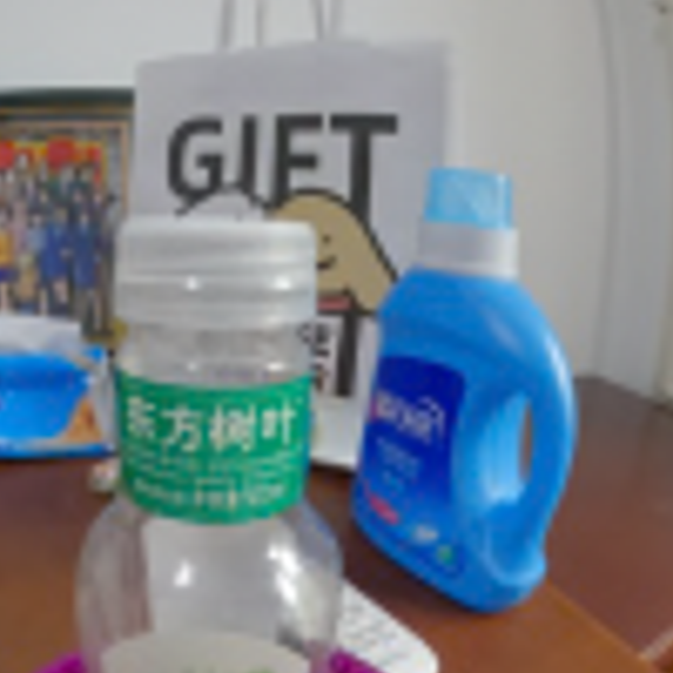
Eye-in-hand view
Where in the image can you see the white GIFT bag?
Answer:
(279, 158)
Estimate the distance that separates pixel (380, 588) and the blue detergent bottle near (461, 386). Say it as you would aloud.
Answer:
thirteen centimetres
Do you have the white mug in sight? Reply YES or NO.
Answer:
NO
